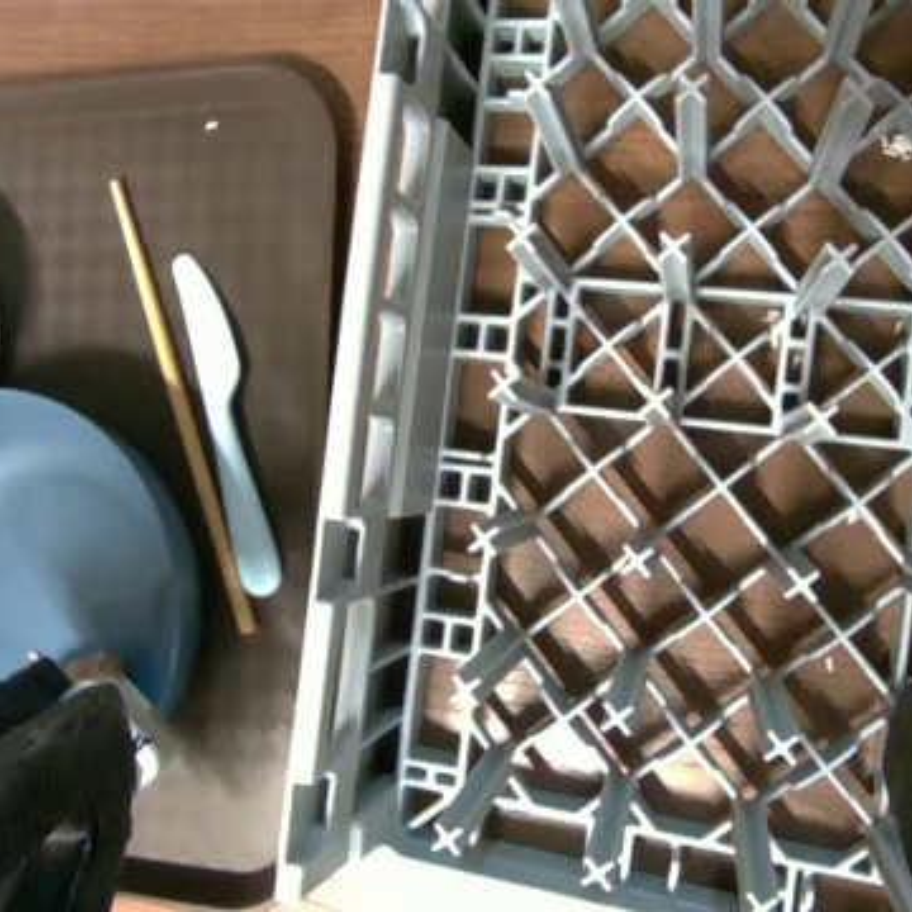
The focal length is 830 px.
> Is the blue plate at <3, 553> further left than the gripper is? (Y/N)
Y
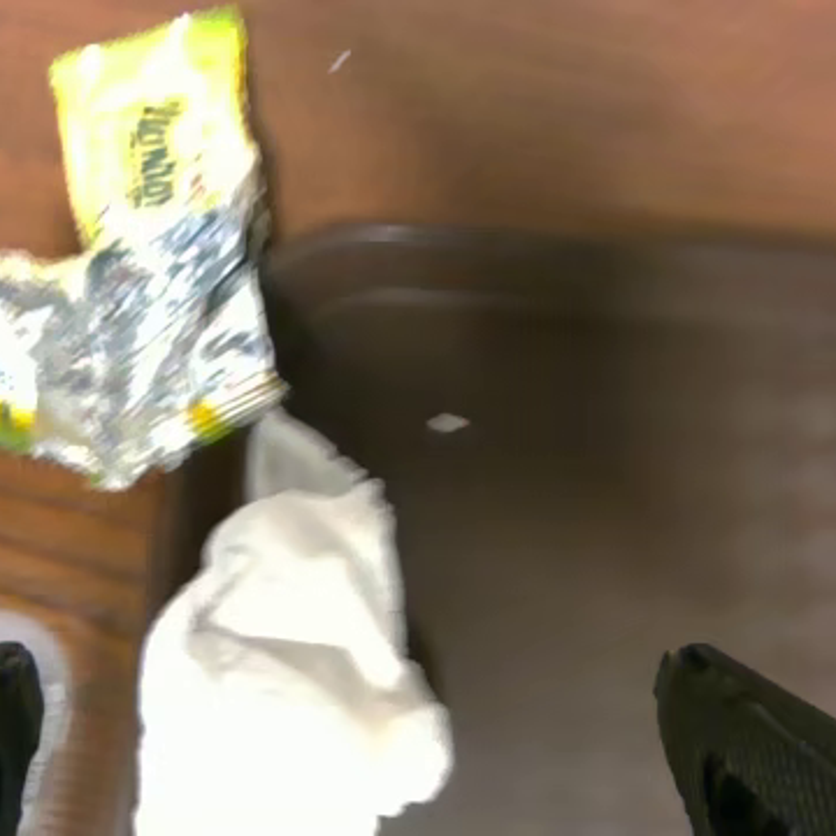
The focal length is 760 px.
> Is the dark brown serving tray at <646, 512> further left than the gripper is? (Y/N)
N
